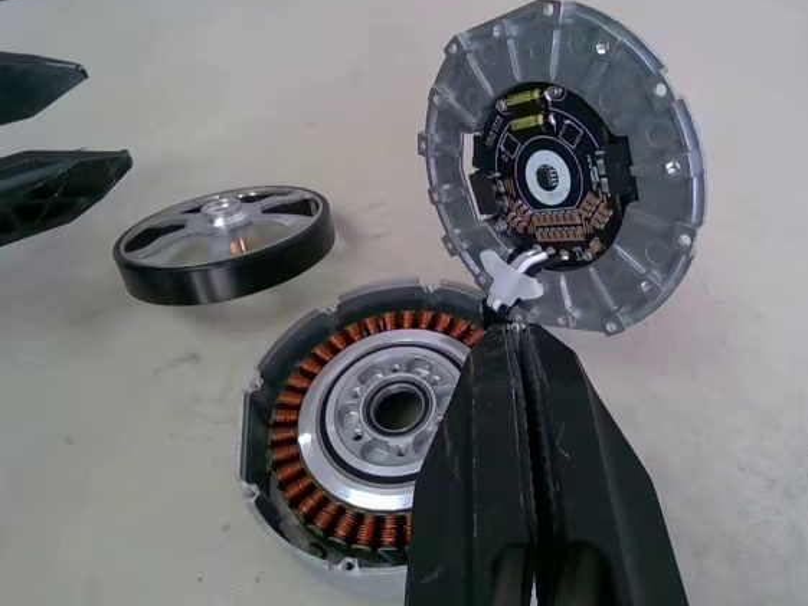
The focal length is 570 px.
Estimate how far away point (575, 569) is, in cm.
6.0
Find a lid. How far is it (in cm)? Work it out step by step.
Position in the image: (562, 151)
Opposite edges: (515, 10), (615, 332)
Size in pixels = sqrt((615 - 515)^2 + (332 - 10)^2) = 337 px
Real size ≈ 8.5 cm
Distance from the camera = focal length * real size / size in pixels = 570 * 8.5 / 337 = 14.4 cm
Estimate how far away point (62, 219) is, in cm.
19.3
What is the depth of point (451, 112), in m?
0.17
